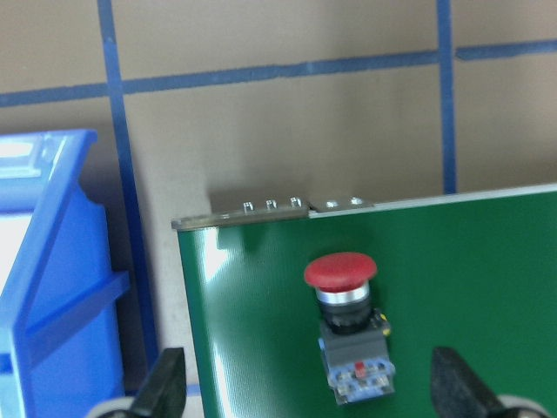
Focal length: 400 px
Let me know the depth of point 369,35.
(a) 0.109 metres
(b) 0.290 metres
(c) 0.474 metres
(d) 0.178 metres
b

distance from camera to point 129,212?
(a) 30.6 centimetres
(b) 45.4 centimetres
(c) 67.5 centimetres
a

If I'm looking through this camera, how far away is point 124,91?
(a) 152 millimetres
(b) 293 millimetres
b

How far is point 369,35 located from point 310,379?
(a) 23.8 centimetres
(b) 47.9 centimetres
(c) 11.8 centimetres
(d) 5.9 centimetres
a

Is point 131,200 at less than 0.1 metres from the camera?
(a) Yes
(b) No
b

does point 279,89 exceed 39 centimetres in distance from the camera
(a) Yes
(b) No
b

